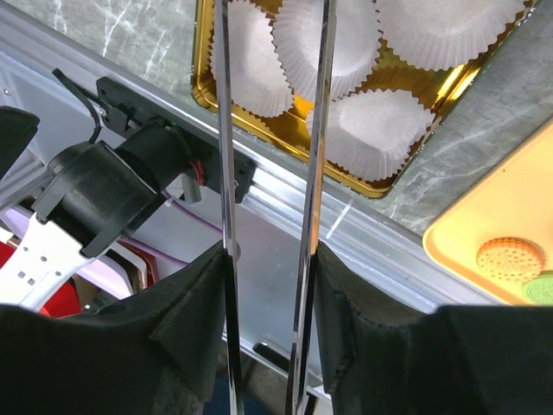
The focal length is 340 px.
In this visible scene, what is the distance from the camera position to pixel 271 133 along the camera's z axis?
0.267 meters

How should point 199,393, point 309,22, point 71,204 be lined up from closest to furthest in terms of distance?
point 199,393 < point 309,22 < point 71,204

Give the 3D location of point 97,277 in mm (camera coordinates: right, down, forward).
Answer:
(-370, 144, 673)

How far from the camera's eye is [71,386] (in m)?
0.045

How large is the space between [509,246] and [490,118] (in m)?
0.112

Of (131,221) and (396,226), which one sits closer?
(131,221)

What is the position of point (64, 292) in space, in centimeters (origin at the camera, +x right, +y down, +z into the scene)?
(-51.2, 20.4, 78.9)

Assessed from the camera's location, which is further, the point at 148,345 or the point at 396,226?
the point at 396,226

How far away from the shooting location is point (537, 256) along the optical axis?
0.274 m

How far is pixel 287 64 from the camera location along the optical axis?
0.776 ft

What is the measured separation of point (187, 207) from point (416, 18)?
0.358 meters

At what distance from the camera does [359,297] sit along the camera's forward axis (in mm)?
84

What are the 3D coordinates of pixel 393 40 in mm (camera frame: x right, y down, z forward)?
(66, -99, 202)

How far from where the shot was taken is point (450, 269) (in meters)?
0.319

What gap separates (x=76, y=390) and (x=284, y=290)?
0.469m

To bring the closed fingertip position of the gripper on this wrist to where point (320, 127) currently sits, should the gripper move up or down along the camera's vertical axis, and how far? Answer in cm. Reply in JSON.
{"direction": "up", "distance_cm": 4.8}

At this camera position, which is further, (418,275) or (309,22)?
(418,275)

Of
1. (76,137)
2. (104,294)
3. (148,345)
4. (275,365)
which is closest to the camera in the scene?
(148,345)

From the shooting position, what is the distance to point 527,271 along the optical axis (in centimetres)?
28.3

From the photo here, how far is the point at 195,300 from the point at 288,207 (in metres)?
0.293

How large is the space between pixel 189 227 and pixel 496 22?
1.405 ft

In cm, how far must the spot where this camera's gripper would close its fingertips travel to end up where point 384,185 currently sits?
13.6

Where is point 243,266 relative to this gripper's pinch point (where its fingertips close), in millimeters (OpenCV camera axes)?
(-54, 73, 359)

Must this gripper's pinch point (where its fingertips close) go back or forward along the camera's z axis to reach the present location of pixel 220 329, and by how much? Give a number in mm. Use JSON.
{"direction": "back", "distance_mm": 23}

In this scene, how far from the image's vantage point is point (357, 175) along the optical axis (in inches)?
10.42

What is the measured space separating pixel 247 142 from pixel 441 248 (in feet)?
0.705

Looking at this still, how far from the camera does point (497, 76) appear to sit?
0.213m
